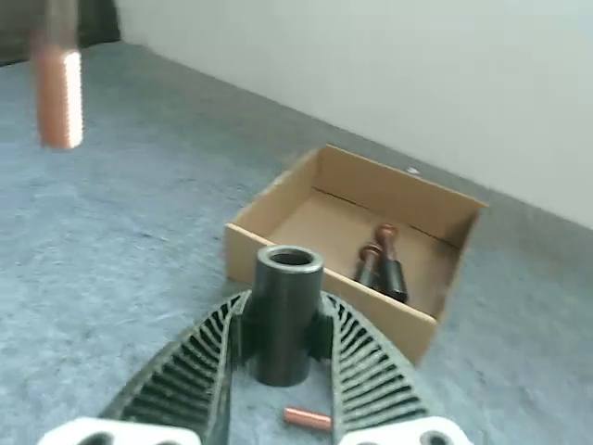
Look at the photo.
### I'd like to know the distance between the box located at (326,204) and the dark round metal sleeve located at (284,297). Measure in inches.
12.0 in

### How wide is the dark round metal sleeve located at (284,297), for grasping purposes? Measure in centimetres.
1.7 cm

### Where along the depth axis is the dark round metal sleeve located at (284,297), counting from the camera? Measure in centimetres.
10.3 cm

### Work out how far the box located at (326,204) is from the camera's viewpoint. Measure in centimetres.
40.5 cm

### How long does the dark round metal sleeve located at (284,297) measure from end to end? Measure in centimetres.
3.7 cm

